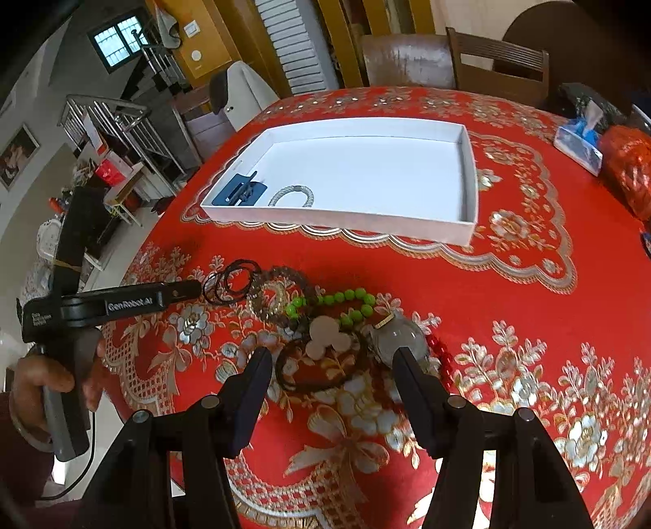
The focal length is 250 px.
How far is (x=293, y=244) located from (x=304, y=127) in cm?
24.6

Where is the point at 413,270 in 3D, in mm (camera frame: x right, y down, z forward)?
(76, -17, 216)

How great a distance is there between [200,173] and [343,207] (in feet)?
1.209

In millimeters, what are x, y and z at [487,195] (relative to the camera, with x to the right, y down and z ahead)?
(185, -108, 235)

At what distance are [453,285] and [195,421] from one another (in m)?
0.207

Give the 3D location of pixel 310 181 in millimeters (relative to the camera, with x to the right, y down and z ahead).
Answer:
(-23, -141, 308)

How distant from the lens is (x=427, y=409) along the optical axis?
7.4 cm

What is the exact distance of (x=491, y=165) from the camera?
0.257m

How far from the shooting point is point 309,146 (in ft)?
1.192

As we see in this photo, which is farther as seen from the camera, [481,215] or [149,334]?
[149,334]

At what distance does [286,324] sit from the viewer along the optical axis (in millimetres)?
215

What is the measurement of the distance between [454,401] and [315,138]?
429 millimetres

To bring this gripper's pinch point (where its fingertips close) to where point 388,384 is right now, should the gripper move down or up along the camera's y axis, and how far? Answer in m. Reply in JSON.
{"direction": "down", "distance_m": 0.035}

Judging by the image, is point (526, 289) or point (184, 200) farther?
point (184, 200)

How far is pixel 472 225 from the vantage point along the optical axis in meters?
0.182

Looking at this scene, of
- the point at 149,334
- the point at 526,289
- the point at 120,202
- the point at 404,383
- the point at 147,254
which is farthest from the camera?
the point at 120,202

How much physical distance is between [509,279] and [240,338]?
10.17 inches

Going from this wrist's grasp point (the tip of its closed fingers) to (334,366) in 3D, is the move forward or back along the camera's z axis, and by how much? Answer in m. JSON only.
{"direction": "forward", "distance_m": 0.063}

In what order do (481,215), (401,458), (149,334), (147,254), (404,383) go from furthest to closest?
(147,254)
(149,334)
(481,215)
(401,458)
(404,383)

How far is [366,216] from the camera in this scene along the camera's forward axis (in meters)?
0.223

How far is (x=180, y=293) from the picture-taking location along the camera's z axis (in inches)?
7.57

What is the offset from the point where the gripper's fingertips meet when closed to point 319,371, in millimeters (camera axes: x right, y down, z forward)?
(-8, 29, 64)

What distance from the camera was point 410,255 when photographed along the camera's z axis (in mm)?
223

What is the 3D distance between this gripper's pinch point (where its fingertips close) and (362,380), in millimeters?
67

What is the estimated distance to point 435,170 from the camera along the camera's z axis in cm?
26.9

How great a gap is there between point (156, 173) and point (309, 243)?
2.372 metres

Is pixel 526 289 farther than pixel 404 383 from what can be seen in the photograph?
Yes
